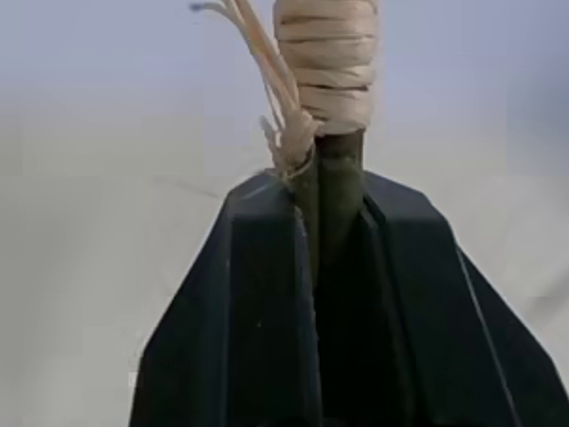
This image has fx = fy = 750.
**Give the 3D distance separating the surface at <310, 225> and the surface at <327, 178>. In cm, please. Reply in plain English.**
Straight-line distance, the surface at <310, 225> to the surface at <327, 178>: 0.6 cm.

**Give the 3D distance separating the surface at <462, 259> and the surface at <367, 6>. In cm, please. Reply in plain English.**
Straight-line distance, the surface at <462, 259> to the surface at <367, 6>: 3.0 cm.

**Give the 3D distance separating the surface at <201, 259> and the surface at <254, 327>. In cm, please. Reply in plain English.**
Straight-line distance, the surface at <201, 259> to the surface at <254, 327>: 1.1 cm.

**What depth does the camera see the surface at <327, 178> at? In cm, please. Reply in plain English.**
The surface at <327, 178> sits 8.3 cm from the camera.

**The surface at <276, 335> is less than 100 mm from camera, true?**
Yep

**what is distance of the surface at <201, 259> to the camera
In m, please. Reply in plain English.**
Looking through the camera, the surface at <201, 259> is about 0.072 m away.

